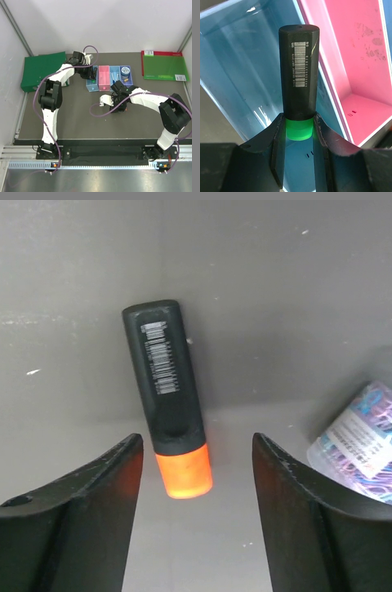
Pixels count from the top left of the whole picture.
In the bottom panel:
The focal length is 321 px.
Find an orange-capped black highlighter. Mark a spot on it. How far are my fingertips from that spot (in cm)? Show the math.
Where the fingertips would meet: at (197, 442), depth ≈ 14.9 cm
Orange-capped black highlighter: at (166, 404), depth ≈ 14.7 cm
Forward = object depth − fingertip depth = 14.7 − 14.9 = -0.2 cm
Right of the fingertips ≈ -1.4 cm
Down from the fingertips ≈ -1.7 cm
Distance = √(forward² + right² + down²) = √((-0.2)² + (-1.4)² + (-1.7)²) = 2.2 cm
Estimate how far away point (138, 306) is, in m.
0.131
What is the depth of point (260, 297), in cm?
14.3
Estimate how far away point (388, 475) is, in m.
0.147
